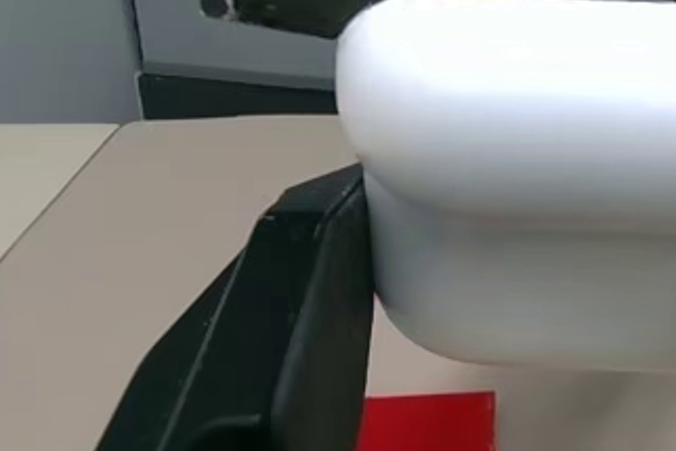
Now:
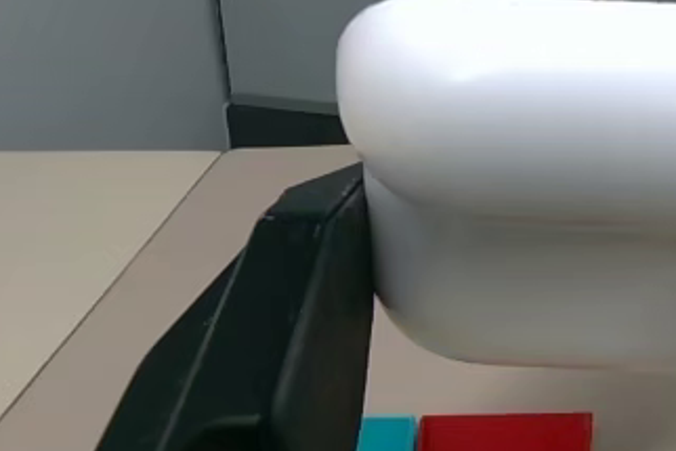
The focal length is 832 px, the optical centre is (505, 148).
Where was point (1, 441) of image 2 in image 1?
out of view
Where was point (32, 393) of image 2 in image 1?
out of view
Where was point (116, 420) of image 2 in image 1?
on the gripper
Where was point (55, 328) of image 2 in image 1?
out of view
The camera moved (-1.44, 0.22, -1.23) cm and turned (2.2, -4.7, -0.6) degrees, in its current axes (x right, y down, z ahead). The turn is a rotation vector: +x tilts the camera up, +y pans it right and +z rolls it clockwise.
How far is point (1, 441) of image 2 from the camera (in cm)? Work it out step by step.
Match in image 1: out of view, so can't triangulate
Estimated depth: about 40.8 cm
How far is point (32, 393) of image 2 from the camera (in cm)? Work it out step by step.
Match in image 1: out of view, so can't triangulate
Estimated depth: about 44.4 cm
